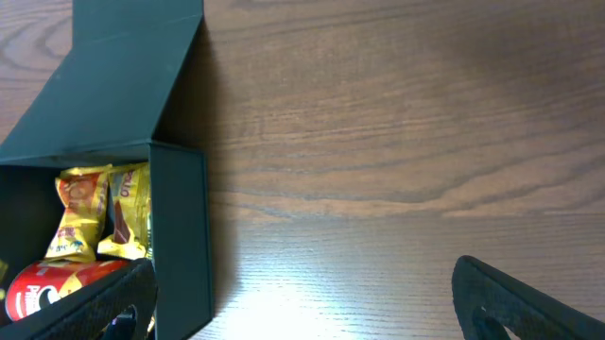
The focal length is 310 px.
### Which has the larger distance to the camera, point (233, 190) or point (453, 57)?
(a) point (453, 57) (b) point (233, 190)
b

### Point (126, 154) vs point (549, 162): how much deeper into the scene is the first?
(a) 5cm (b) 2cm (c) 1cm
a

### Estimate the distance from the camera to point (556, 37).
(a) 25cm (b) 4cm (c) 14cm (d) 8cm
a

### how far between point (233, 190) and point (200, 225)
(a) 5cm (b) 8cm
a

